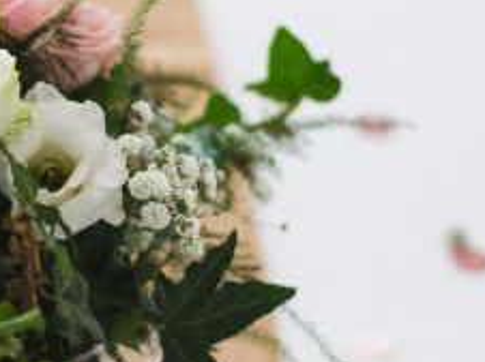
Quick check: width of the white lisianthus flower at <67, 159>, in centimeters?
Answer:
Somewhere near 5.1 cm.
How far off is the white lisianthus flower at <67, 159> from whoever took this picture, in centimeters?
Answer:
It's roughly 91.8 cm from the lens.
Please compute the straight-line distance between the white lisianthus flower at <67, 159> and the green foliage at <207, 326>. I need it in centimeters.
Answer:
Estimated: 8.0 cm.
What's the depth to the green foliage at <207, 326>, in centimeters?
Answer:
Roughly 94.7 cm from the viewpoint.
